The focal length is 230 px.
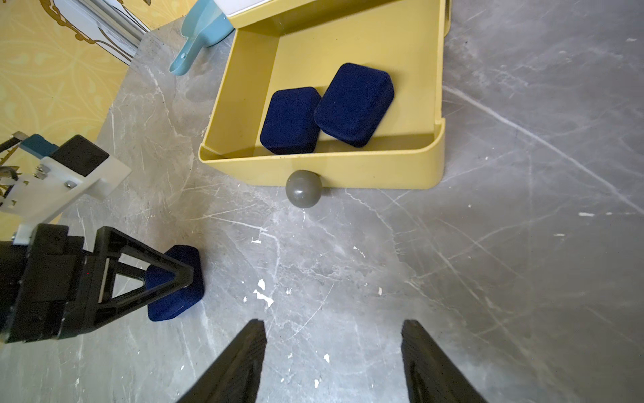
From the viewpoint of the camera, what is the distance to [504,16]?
0.186m

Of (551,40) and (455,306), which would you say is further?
(551,40)

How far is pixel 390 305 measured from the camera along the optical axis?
0.160m

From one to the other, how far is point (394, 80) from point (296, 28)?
155mm

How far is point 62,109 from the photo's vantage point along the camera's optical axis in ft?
1.554

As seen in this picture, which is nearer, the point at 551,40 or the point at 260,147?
the point at 551,40

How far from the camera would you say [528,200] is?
144 millimetres

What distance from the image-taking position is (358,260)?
0.584ft

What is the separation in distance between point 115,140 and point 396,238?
1.793ft

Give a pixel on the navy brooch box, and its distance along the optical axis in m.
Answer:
[170, 309], 0.215 m

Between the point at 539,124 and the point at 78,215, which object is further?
the point at 78,215

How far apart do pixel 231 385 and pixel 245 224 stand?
17.9 cm

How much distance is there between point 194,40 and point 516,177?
1.441 ft

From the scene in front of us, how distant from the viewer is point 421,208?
0.170 meters

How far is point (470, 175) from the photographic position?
0.162m

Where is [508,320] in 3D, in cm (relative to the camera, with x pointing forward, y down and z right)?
(13.2, 6.4, 10.5)

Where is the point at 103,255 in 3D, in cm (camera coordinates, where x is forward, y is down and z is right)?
(16.4, 3.5, -16.3)

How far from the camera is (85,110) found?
0.505 m
